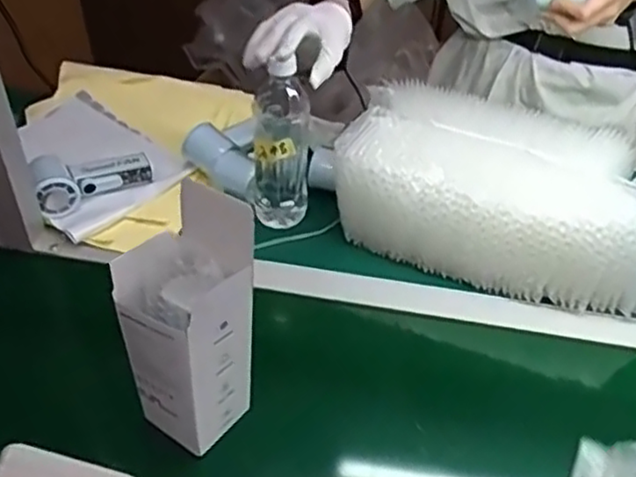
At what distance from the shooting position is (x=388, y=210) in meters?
0.784

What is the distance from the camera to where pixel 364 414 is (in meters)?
1.057

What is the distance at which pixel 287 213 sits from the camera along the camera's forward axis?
2.754 ft

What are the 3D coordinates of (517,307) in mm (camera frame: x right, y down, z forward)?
(225, 78, 779)

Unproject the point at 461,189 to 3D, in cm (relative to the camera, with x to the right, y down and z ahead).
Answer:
(15.4, -5.3, 73.9)

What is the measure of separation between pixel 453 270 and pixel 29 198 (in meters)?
0.505

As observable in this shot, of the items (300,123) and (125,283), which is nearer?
(125,283)

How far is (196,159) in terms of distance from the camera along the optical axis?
920mm

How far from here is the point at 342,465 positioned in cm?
106.1

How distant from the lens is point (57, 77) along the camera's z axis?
39.70 inches

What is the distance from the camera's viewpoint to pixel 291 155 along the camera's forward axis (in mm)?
786

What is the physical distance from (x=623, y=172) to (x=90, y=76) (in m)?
0.728

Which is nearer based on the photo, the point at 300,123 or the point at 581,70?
the point at 300,123

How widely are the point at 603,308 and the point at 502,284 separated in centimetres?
10.9

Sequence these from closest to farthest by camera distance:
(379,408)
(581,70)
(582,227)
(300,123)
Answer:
(582,227) < (300,123) < (581,70) < (379,408)

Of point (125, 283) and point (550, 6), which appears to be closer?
point (125, 283)

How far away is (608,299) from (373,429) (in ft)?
1.489

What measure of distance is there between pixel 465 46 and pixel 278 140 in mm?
379

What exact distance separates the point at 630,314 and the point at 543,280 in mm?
101

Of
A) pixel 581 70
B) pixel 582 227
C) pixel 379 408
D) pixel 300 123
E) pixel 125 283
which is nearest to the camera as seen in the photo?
pixel 125 283

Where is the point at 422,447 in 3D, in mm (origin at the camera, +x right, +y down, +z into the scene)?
(161, 324, 1070)

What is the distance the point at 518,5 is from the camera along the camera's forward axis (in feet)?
3.018

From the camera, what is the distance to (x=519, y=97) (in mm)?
949
